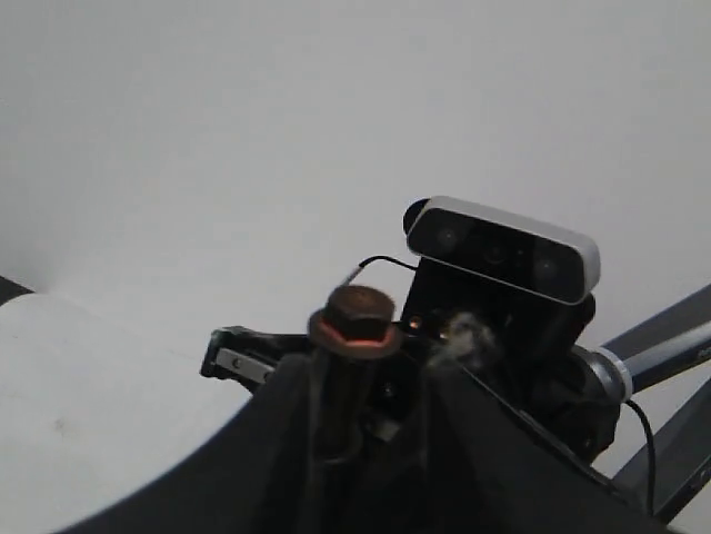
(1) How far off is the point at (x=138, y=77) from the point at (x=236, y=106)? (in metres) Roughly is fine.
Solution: 0.13 m
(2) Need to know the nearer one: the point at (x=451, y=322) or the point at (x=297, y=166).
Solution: The point at (x=451, y=322)
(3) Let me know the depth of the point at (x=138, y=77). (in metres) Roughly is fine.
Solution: 0.67 m
